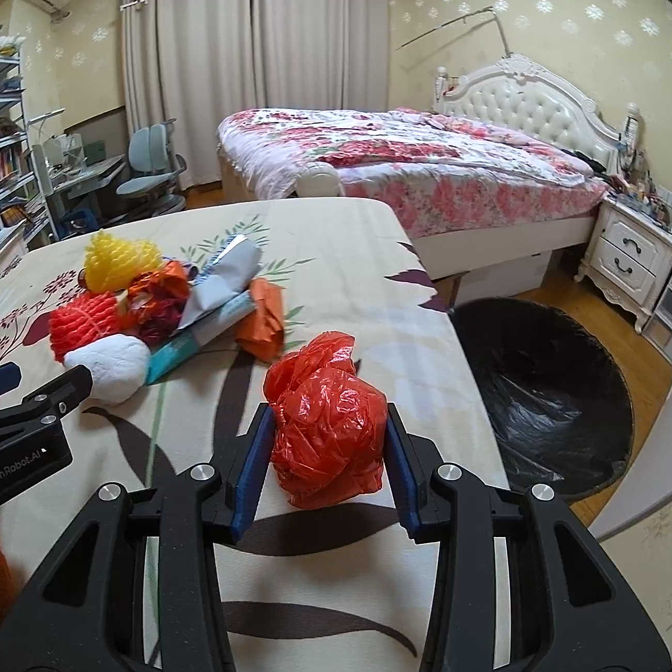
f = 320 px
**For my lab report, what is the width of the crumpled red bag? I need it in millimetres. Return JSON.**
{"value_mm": 39}

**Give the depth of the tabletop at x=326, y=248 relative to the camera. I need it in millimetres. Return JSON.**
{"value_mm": 320}

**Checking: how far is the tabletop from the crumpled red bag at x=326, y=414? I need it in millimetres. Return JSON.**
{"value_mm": 245}

